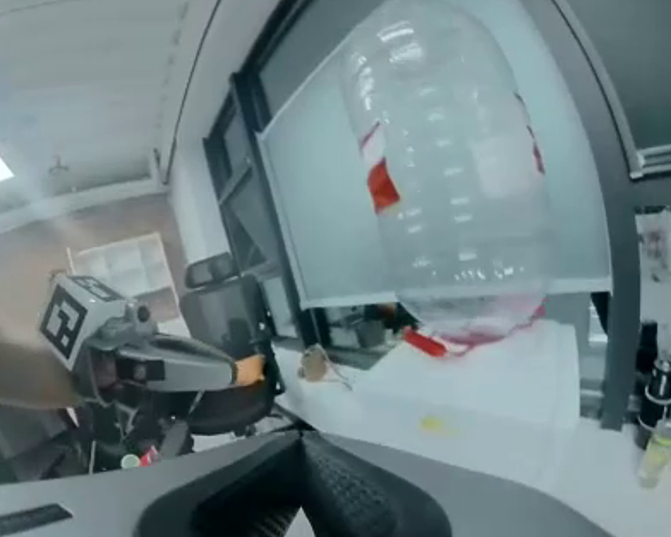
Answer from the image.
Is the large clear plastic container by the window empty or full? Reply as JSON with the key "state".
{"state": "empty"}
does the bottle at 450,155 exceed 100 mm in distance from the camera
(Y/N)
Y.
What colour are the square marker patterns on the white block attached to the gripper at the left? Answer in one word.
Black
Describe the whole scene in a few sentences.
This is an indoor room with a white table beside dark-framed windows, and a large clear plastic container is in front of the window. On the left there is a robotic gripper with orange at its tip, with a black office chair behind it. More bottles are at the right edge, and part of a grey and black gripper shows along the bottom.
